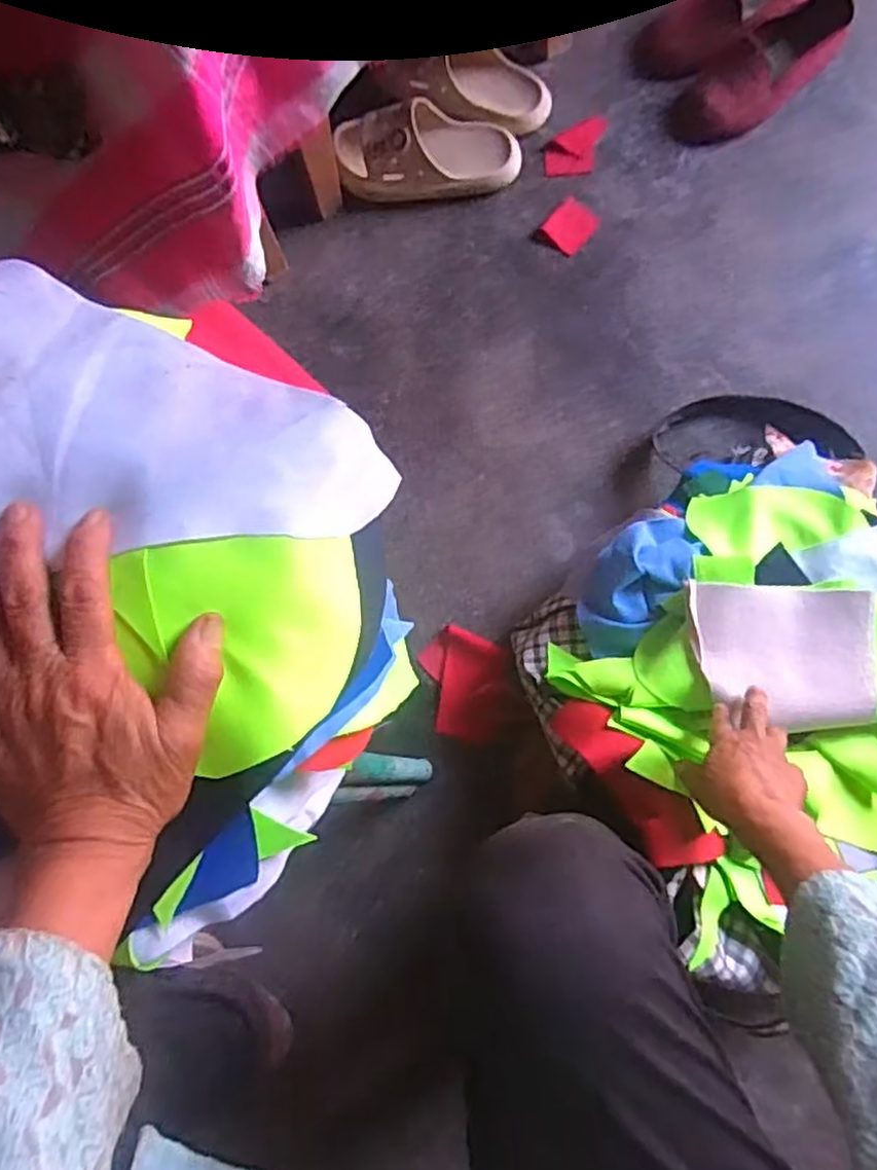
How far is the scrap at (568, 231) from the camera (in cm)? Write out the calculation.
Edges: (587, 206), (552, 247)
Physical span ~ 6.2 cm
Apparent span = sqrt((587 - 552)**2 + (247 - 206)**2) = 54 px
Focal length ~ 730 px
Distance from the camera = focal length * physical span / apparent span = 730 * 6.2 / 54 = 83.8 cm
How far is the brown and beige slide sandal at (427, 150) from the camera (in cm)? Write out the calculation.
Edges: (335, 160), (519, 143)
Physical span ~ 21.4 cm
Apparent span = sqrt((519 - 335)**2 + (160 - 143)**2) = 185 px
Distance from the camera = focal length * physical span / apparent span = 730 * 21.4 / 185 = 84.4 cm
